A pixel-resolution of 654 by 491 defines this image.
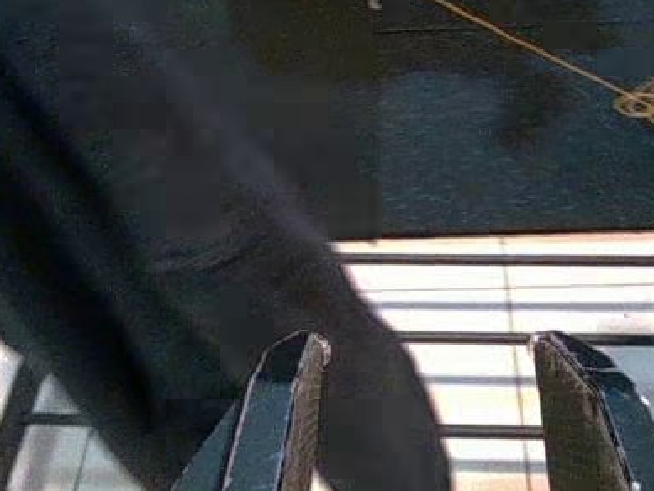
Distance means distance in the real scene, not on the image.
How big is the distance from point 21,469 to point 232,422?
913 millimetres

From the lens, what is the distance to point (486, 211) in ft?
3.22

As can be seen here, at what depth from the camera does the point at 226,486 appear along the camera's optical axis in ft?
0.24

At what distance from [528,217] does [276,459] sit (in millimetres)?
940

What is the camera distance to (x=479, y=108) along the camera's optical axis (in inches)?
43.33

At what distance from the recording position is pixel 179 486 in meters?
0.07

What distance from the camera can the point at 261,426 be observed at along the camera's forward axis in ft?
0.26

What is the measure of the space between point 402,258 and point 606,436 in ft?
2.87

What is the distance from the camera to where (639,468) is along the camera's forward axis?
0.07 metres

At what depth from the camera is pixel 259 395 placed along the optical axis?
84 mm

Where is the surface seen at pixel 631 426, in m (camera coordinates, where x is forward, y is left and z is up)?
(0.076, -0.035, -0.021)

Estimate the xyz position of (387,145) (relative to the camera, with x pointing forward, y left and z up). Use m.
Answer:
(1.078, -0.096, 0.157)

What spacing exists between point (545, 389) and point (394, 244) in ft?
2.88

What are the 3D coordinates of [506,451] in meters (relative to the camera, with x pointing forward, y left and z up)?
(0.786, -0.212, -0.243)

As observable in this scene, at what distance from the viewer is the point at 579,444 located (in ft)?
0.28

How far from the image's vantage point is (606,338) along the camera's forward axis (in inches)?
33.02

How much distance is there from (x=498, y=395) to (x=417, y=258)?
0.22 metres
